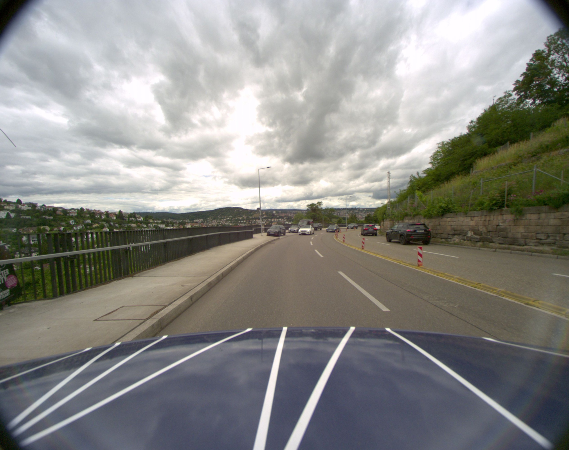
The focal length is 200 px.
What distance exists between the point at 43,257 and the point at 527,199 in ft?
53.7

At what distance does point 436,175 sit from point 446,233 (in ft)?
55.9

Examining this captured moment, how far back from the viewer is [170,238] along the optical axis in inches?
315

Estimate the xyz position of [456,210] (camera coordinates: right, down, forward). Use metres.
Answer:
(11.44, -1.12, 13.35)

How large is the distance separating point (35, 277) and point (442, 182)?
33.2 metres

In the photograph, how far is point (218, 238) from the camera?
1327 centimetres

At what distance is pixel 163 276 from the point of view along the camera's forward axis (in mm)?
6147

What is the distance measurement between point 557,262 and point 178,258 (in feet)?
49.2

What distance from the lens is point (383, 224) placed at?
3056cm

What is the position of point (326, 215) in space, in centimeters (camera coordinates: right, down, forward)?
(1482, -423, 7157)

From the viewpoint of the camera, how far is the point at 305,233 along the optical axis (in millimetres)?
30208

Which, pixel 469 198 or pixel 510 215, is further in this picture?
pixel 469 198

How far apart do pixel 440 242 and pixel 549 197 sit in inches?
227

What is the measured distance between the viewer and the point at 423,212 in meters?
16.2

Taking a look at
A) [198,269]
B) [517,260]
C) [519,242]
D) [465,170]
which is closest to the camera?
[198,269]

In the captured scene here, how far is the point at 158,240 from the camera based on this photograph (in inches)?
287

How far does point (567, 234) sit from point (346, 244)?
34.4 feet

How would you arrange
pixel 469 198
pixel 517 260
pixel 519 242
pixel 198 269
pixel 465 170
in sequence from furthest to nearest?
pixel 465 170, pixel 469 198, pixel 519 242, pixel 517 260, pixel 198 269

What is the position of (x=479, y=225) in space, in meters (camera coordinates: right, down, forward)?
(11.01, -0.11, 11.35)

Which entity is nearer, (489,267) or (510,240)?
(489,267)

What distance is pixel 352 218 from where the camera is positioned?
7703 centimetres

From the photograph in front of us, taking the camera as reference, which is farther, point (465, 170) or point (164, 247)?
point (465, 170)

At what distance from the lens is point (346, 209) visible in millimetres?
68381
